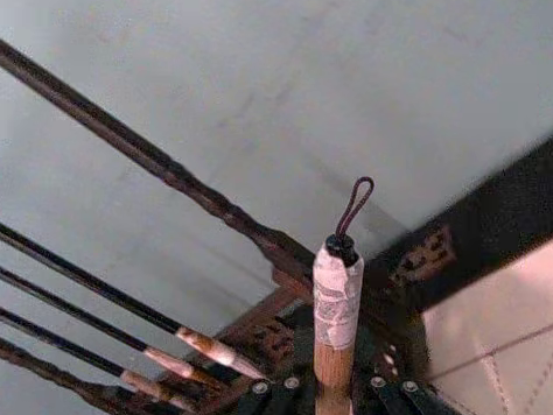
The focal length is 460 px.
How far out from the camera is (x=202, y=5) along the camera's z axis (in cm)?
30.9

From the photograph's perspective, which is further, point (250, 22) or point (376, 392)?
point (250, 22)

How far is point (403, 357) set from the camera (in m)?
0.287

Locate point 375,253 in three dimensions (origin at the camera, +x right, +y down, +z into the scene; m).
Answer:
(0.095, 0.044, 0.437)

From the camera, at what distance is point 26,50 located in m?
0.350

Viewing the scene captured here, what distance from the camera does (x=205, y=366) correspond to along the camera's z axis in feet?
1.239

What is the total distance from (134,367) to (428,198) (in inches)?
18.09

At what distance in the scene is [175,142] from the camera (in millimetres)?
386

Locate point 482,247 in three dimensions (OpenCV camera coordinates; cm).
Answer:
(14.9, 2.9, 32.3)

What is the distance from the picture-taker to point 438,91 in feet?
1.063

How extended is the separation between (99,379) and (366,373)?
2.023 feet

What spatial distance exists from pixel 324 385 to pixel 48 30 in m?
0.317

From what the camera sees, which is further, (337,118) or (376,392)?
(337,118)

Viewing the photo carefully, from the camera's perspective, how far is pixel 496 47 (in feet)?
0.975

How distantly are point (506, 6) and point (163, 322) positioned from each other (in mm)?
305

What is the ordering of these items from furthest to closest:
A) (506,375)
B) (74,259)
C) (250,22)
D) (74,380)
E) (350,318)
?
(74,259), (74,380), (250,22), (506,375), (350,318)

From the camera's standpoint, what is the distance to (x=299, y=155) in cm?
37.7

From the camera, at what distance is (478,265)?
315mm

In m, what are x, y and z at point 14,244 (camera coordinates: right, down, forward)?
(-0.154, 0.022, 0.282)

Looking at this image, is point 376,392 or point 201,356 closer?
point 376,392

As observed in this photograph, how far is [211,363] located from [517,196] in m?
0.273

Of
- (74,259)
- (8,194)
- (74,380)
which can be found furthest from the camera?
(74,259)

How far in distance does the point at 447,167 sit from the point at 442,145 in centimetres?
2.2
